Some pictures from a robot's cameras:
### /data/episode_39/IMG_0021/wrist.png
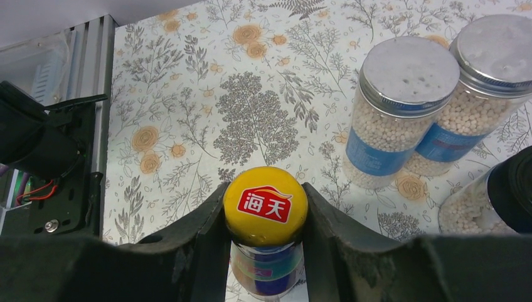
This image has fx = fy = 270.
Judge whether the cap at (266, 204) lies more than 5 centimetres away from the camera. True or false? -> True.
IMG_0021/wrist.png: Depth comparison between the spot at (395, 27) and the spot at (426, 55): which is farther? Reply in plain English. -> Of the spot at (395, 27) and the spot at (426, 55), the one with the larger depth is the spot at (395, 27).
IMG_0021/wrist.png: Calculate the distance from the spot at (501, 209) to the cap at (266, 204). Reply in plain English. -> Going straight from the spot at (501, 209) to the cap at (266, 204) covers 17.4 centimetres.
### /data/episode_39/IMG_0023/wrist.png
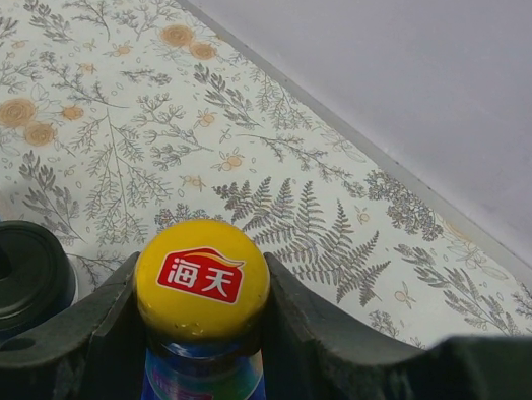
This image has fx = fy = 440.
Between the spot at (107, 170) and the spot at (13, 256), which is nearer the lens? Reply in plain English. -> Between the spot at (13, 256) and the spot at (107, 170), the one that comes first in depth is the spot at (13, 256).
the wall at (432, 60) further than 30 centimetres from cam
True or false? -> True.
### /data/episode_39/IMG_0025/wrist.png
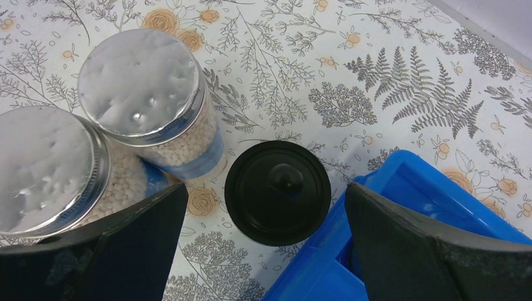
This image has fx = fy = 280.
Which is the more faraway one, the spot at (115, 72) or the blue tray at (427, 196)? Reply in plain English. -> Between the spot at (115, 72) and the blue tray at (427, 196), the object deeper in the scene is the blue tray at (427, 196).
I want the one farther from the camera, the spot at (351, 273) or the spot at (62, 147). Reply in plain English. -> Of the spot at (351, 273) and the spot at (62, 147), the camera is farther from the spot at (351, 273).
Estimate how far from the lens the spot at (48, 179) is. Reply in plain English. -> The spot at (48, 179) sits 11.4 centimetres from the camera.
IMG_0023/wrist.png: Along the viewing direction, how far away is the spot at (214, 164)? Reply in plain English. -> Looking through the camera, the spot at (214, 164) is about 40.1 centimetres away.
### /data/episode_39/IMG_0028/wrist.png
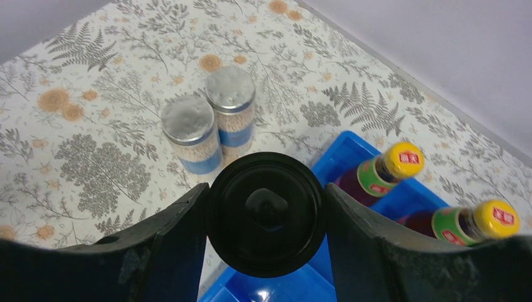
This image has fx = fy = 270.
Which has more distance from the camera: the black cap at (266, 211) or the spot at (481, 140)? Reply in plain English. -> Checking the spot at (481, 140) against the black cap at (266, 211), the farther from the camera turns out to be the spot at (481, 140).
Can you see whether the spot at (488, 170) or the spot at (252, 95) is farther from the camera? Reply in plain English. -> Between the spot at (488, 170) and the spot at (252, 95), the object deeper in the scene is the spot at (488, 170).
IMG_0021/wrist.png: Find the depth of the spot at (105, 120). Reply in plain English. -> Measured from the camera, the spot at (105, 120) is 38.8 centimetres away.
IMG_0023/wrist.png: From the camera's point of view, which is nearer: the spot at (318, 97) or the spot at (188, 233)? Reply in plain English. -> Between the spot at (188, 233) and the spot at (318, 97), the nearer to the camera turns out to be the spot at (188, 233).
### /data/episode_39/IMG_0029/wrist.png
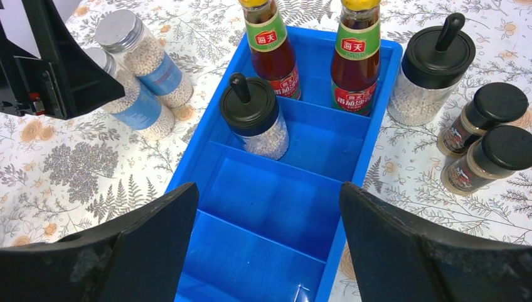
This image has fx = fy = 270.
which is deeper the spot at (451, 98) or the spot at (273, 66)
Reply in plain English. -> Looking at the spot at (451, 98) and the spot at (273, 66), the one further back is the spot at (451, 98).
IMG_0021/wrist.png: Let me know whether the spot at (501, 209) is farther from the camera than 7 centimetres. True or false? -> True.
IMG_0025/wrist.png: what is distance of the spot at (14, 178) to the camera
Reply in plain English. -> The spot at (14, 178) has a depth from the camera of 11.3 centimetres.
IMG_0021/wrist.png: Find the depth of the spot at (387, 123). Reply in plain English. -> The depth of the spot at (387, 123) is 17.8 centimetres.
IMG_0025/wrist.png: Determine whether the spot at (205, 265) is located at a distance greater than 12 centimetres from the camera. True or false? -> True.
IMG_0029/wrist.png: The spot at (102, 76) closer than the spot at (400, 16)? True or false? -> True.
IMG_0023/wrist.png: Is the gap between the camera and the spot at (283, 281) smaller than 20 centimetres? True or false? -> True.
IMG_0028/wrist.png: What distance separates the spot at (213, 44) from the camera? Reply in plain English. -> The distance from the camera to the spot at (213, 44) is 51.4 centimetres.
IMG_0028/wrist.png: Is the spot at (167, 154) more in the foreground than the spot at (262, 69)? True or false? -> True.
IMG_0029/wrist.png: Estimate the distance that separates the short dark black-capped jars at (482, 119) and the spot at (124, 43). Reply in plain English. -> The distance separating the short dark black-capped jars at (482, 119) and the spot at (124, 43) is roughly 38.9 centimetres.
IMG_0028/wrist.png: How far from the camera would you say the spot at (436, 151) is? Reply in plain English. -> The spot at (436, 151) has a depth from the camera of 47.4 centimetres.
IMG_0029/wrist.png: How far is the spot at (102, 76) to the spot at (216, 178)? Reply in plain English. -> Going straight from the spot at (102, 76) to the spot at (216, 178) covers 18.6 centimetres.
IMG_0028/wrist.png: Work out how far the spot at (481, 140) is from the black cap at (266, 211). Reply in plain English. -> From the spot at (481, 140) to the black cap at (266, 211) it is 53.9 centimetres.
